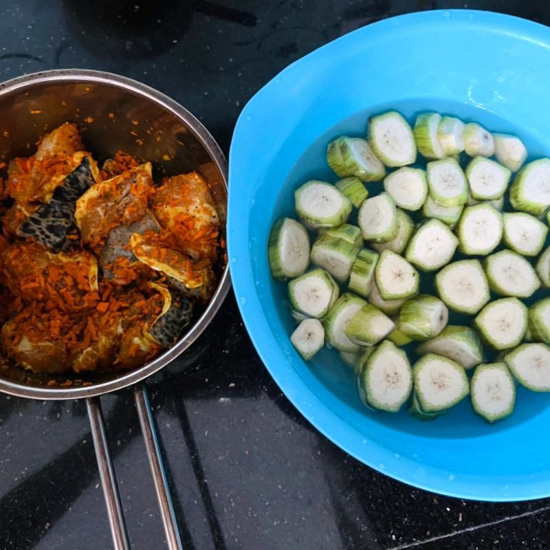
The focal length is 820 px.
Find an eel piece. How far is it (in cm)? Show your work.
Pixel: (59, 211)
Edge pixels: (39, 242), (89, 161)
Span in pixels = √((89 − 39)² + (242 − 161)²) = 95 px
Physical span ≈ 5.8 cm
Depth = focal length × physical span ÷ span in pixels = 820 × 5.8 ÷ 95 = 50.1 cm
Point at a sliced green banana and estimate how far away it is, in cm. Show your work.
Pixel: (386, 378)
Edge pixels: (385, 410), (388, 340)
Span in pixels = √((388 − 385)² + (410 − 340)²) = 70 px
Physical span ≈ 4.1 cm
Depth = focal length × physical span ÷ span in pixels = 820 × 4.1 ÷ 70 = 48.0 cm
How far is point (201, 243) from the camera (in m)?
0.500
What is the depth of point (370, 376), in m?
0.480
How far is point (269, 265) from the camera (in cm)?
48.9
